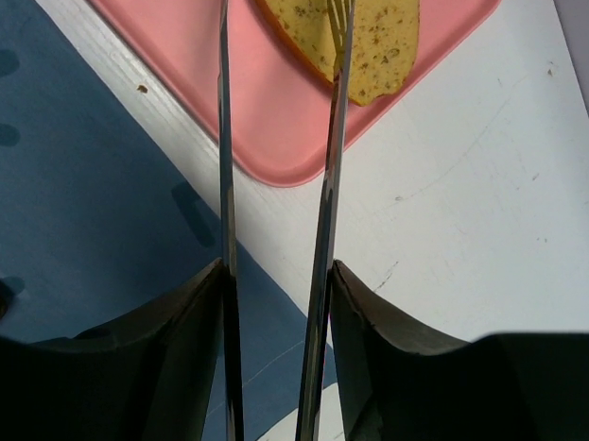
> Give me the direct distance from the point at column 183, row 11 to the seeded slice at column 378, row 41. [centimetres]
about 10.7 cm
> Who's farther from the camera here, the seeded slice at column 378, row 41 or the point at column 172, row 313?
the seeded slice at column 378, row 41
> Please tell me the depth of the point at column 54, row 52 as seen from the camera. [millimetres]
about 182 mm
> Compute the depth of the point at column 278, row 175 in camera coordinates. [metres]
about 0.230 m
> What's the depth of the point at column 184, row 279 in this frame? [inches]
about 9.0 in
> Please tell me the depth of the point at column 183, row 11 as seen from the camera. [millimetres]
about 195 mm
